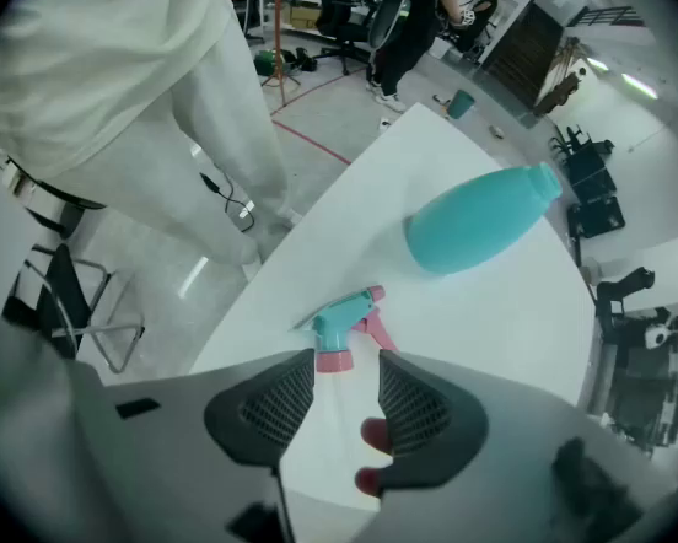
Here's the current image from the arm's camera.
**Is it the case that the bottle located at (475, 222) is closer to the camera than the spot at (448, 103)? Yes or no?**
yes

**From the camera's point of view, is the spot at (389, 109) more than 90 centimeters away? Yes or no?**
yes

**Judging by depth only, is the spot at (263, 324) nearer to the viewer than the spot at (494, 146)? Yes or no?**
yes

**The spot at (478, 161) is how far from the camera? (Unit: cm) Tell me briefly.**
Along the camera's viewing axis, the spot at (478, 161) is 27.8 centimeters out.

